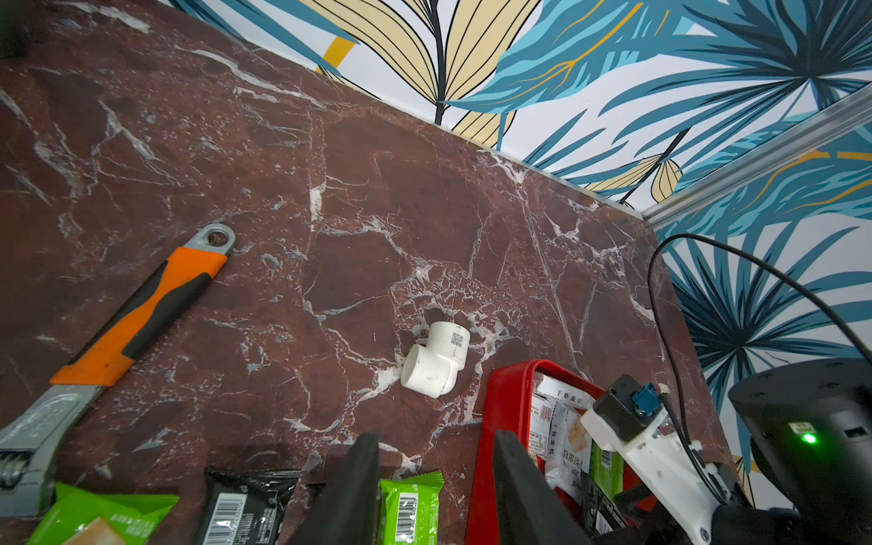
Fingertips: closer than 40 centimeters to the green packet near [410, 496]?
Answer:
yes
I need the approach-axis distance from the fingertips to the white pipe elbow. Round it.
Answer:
approx. 13 centimeters
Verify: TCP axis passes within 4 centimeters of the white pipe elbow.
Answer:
no
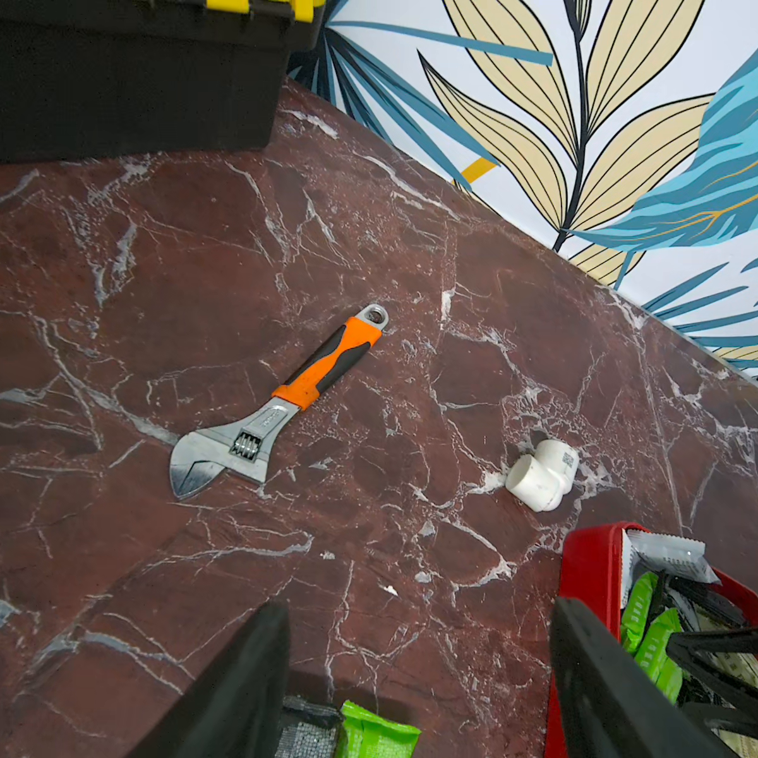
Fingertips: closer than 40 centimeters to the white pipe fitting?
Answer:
yes
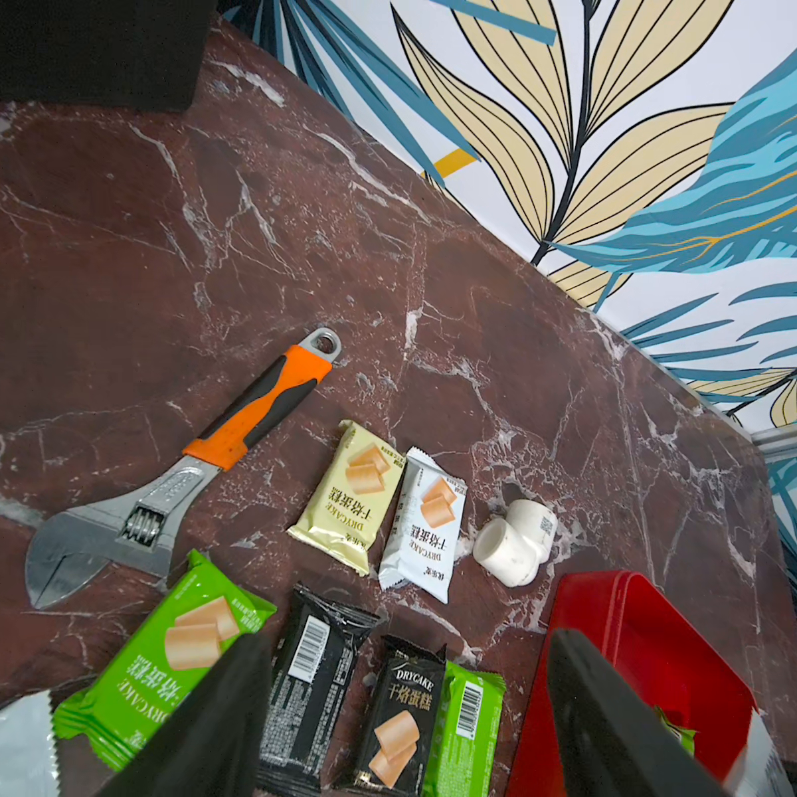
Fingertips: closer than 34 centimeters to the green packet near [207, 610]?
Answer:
yes
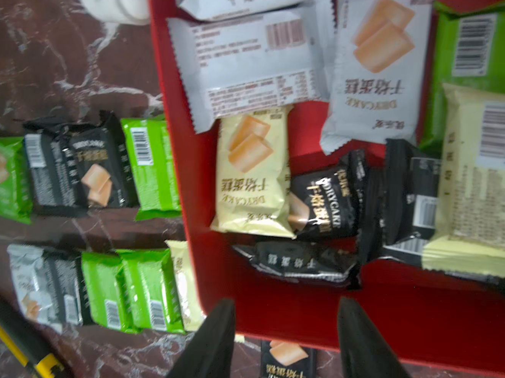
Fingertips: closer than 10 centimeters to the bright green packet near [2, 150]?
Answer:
no
